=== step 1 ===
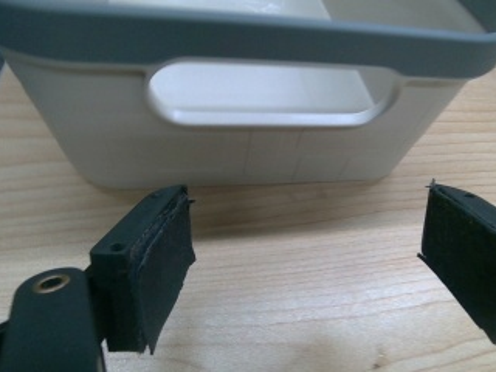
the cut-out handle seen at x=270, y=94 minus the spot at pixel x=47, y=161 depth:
4.9 cm.
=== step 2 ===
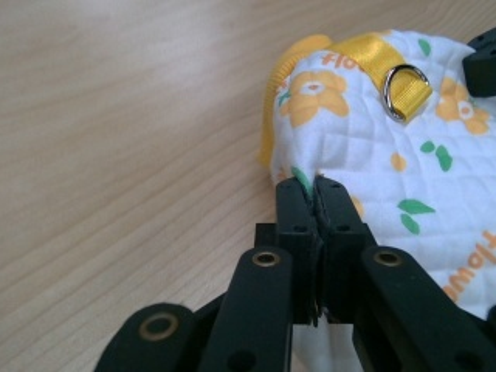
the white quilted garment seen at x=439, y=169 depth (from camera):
10.4 cm.
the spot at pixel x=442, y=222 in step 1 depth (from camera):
8.7 cm.
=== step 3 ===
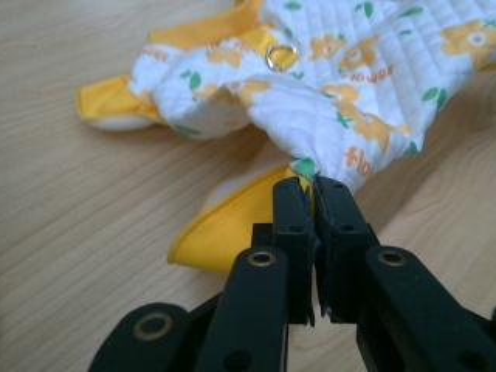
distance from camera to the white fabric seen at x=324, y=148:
12.8 cm.
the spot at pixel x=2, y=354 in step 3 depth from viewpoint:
15.1 cm.
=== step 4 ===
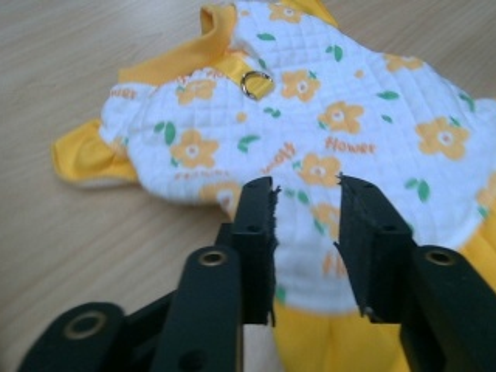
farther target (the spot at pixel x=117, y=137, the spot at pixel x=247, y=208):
The spot at pixel x=117, y=137.
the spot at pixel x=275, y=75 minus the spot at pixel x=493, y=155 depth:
6.2 cm.
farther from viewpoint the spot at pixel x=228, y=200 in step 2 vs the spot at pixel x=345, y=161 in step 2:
The spot at pixel x=228, y=200 in step 2.
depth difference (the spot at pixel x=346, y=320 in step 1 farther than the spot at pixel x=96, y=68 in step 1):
3.8 cm.
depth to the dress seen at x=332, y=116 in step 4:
20.9 cm.
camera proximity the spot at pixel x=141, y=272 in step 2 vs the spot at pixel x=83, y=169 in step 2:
The spot at pixel x=141, y=272 in step 2.
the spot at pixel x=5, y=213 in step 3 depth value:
18.8 cm.
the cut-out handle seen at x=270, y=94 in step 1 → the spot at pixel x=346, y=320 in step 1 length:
14.8 cm.
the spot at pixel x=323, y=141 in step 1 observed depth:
14.5 cm.
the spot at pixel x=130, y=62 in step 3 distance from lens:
26.0 cm.
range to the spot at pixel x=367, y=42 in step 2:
12.5 cm.
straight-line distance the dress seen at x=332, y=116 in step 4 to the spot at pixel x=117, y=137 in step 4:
13.6 cm.
